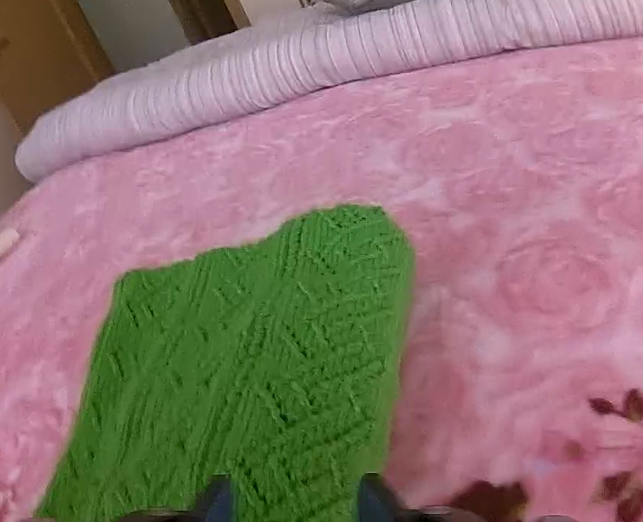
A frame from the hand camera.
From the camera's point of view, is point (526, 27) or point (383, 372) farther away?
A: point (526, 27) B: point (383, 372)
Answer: A
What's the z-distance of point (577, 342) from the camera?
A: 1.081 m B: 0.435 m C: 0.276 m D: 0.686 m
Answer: C
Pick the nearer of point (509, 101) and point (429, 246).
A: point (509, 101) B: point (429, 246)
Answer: B
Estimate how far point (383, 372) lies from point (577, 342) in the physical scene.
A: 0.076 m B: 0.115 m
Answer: B
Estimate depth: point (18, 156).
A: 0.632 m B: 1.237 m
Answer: B
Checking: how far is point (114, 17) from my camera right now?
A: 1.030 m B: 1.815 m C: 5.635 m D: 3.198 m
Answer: D
